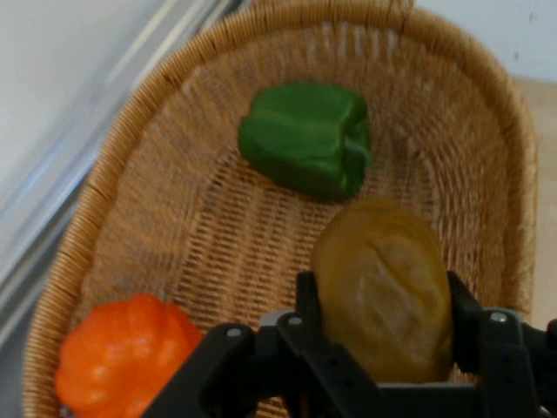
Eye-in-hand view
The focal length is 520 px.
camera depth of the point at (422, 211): 35.4 cm
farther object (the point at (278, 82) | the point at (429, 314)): the point at (278, 82)
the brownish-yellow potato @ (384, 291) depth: 15.3 cm
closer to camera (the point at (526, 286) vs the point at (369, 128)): the point at (526, 286)
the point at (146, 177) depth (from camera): 38.7 cm
